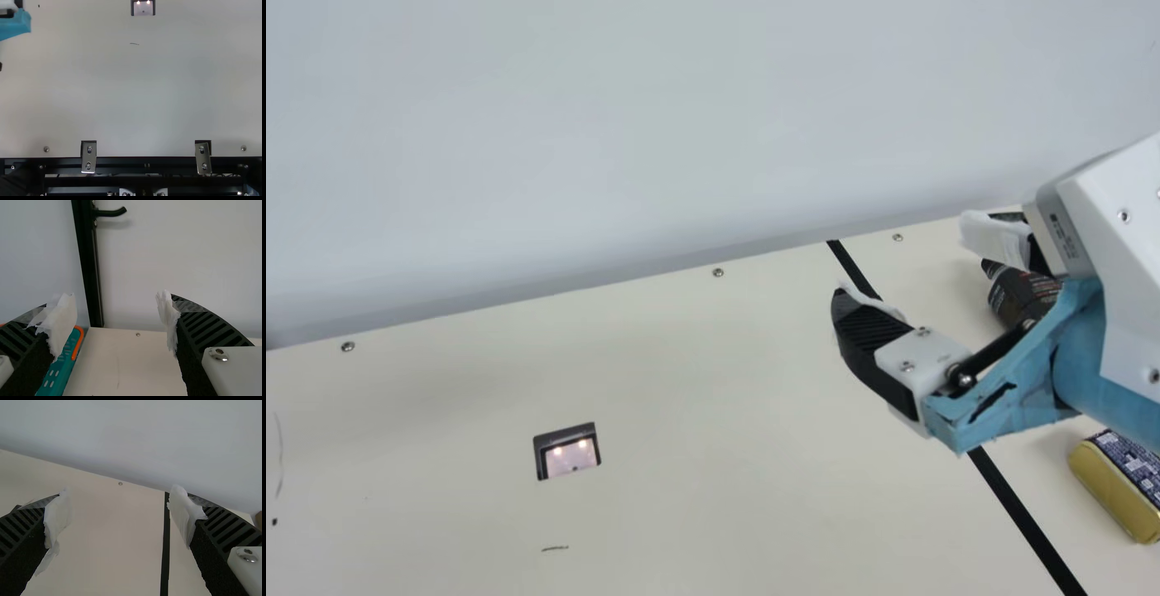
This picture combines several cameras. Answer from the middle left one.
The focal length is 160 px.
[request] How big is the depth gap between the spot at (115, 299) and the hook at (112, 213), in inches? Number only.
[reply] 6.7
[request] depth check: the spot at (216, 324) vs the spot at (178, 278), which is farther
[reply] spot at (178, 278)
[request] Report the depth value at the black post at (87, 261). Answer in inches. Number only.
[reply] 17.1
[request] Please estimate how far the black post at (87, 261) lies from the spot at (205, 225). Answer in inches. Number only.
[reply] 12.8
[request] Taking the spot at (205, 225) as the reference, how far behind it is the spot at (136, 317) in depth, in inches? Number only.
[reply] 6.8
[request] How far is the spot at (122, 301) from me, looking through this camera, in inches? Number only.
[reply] 21.7
